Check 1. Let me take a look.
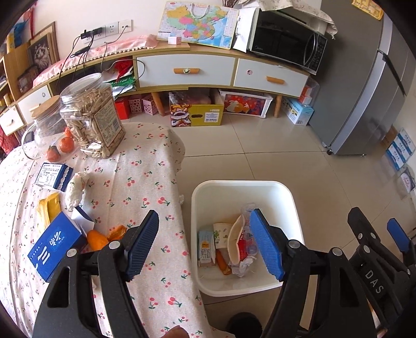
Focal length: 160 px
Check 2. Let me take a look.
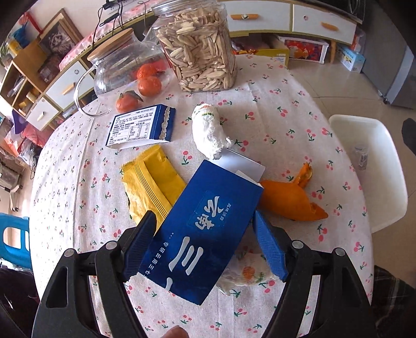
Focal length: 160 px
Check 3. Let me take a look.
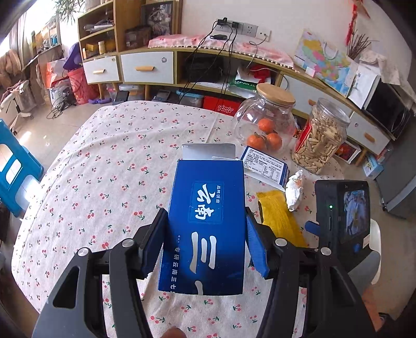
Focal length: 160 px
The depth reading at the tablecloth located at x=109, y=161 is 0.279 metres.
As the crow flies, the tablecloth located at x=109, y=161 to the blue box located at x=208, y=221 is 0.269 metres.
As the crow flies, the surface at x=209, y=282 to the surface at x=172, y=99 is 0.962 metres.
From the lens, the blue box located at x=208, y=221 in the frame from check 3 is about 0.105 metres away.
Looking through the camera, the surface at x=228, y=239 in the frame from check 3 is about 0.097 metres away.
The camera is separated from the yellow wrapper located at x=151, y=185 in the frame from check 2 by 0.162 metres.
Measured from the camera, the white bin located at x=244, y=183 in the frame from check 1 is 0.333 metres away.
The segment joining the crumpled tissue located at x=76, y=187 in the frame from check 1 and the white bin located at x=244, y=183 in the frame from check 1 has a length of 0.317 metres.
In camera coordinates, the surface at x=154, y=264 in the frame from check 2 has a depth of 0.096 metres.
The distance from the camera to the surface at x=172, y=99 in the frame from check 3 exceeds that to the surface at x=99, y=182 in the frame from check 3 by 0.635 metres.
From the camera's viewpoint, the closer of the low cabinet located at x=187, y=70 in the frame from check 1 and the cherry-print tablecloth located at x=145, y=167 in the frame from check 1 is the cherry-print tablecloth.
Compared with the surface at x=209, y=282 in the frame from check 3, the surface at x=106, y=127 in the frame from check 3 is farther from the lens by 0.264 metres.
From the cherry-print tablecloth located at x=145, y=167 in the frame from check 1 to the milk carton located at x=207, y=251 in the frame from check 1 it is 0.332 metres.
